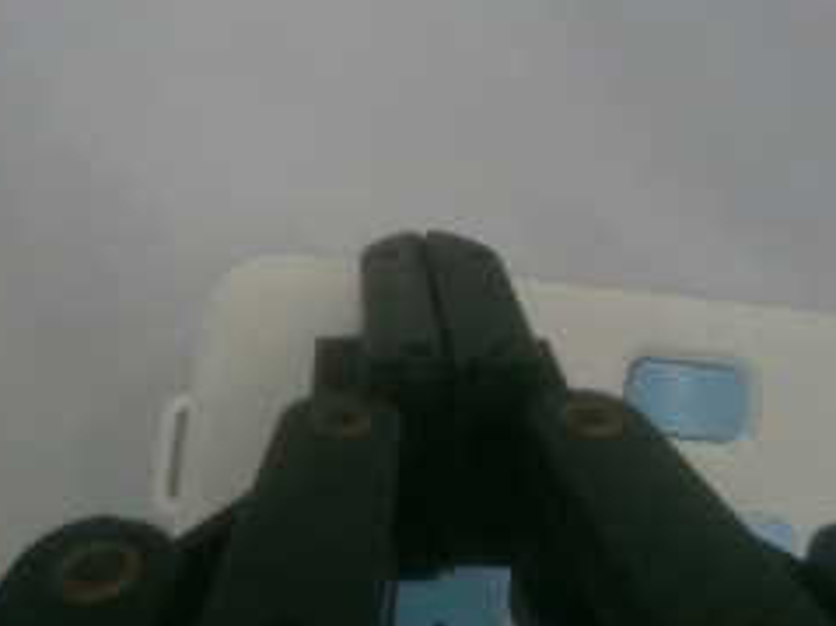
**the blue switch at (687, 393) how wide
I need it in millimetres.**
11

